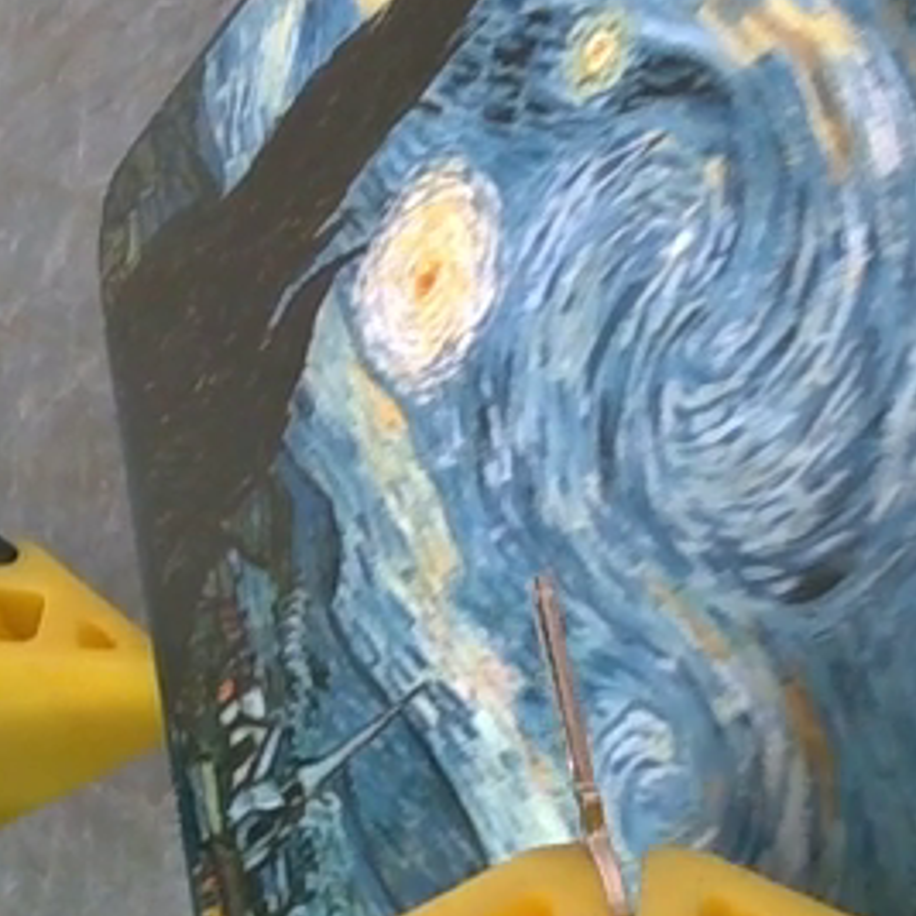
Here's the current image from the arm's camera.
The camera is 6 inches above the table.
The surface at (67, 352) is 0 inches above the table.
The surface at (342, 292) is 3 inches above the table.
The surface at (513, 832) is 3 inches above the table.
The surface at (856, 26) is 3 inches above the table.
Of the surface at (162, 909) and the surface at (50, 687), the surface at (50, 687) is higher.
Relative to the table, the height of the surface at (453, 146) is 3 inches.
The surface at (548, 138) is 3 inches above the table.
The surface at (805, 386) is 3 inches above the table.
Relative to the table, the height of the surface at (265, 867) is 3 inches.
